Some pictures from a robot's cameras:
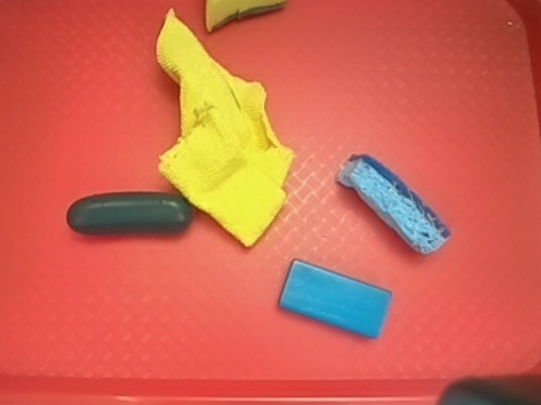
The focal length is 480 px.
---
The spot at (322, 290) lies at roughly 10.9 inches from the camera.
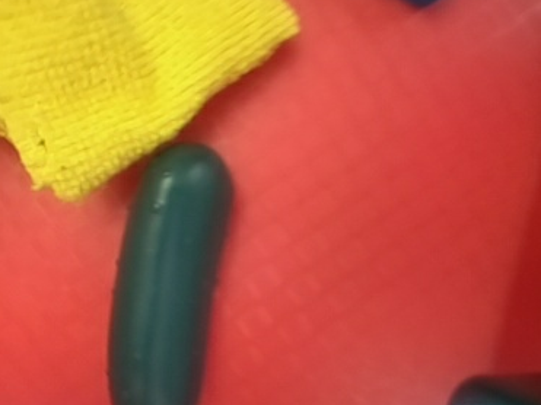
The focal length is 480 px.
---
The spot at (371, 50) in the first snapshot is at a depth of 12.9 inches.
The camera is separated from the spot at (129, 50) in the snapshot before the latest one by 12.4 inches.
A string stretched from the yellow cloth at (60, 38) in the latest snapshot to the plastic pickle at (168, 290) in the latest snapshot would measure 2.3 inches.
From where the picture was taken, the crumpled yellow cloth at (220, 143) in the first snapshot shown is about 10.2 inches away.
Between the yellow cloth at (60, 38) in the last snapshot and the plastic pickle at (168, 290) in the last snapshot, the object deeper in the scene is the plastic pickle.
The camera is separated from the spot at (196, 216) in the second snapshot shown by 4.4 inches.
